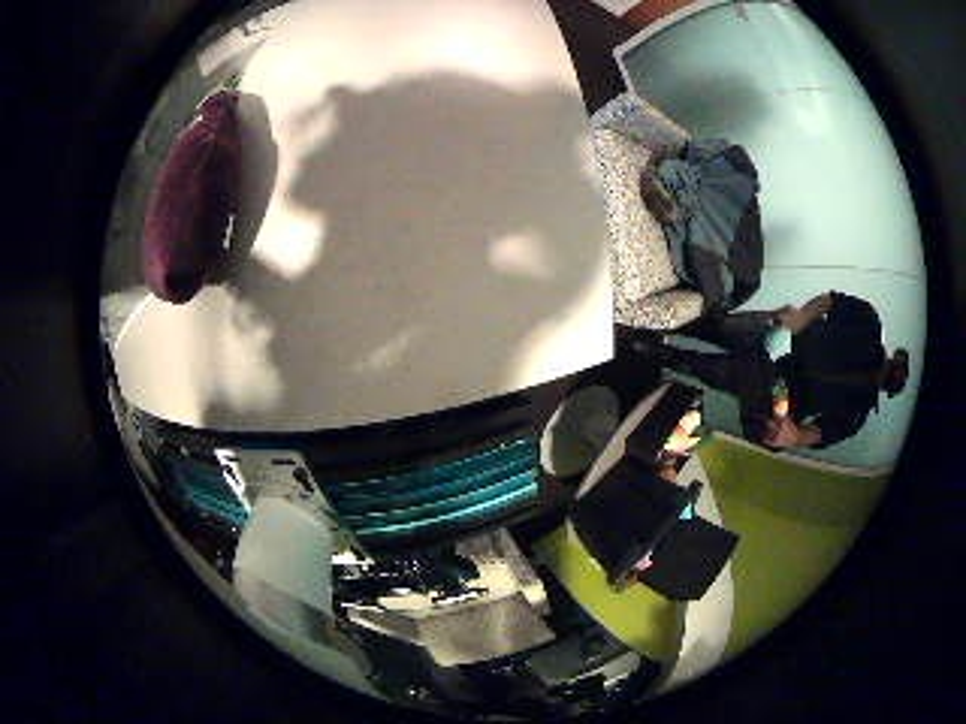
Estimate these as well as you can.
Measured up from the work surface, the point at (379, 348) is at 0 centimetres.
